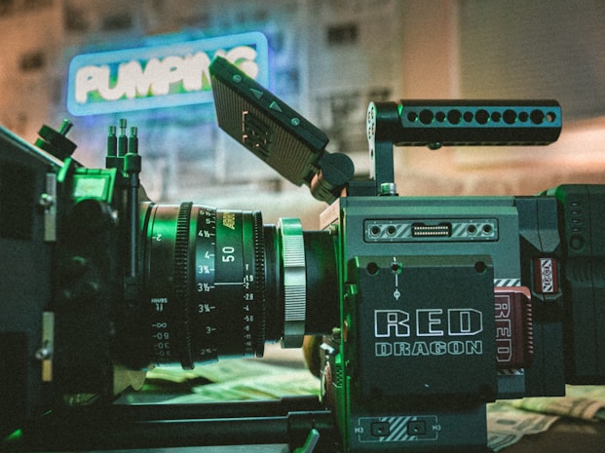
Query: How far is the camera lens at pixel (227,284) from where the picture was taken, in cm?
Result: approx. 34.1 cm
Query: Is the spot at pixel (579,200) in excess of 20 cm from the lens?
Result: yes
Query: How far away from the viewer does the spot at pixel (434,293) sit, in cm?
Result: approx. 30.6 cm
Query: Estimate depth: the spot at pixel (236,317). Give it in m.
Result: approx. 0.345 m
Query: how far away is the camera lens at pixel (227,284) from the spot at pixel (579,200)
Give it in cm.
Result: approx. 20.9 cm
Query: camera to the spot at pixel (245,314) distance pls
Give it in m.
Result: approx. 0.345 m
